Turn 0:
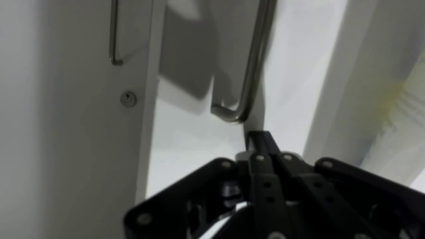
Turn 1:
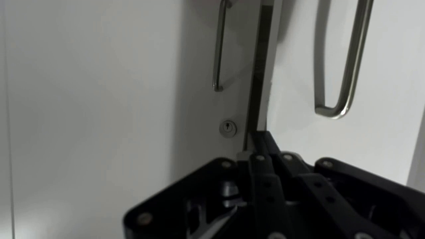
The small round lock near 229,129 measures 24mm across.
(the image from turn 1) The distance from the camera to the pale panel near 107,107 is 361mm.
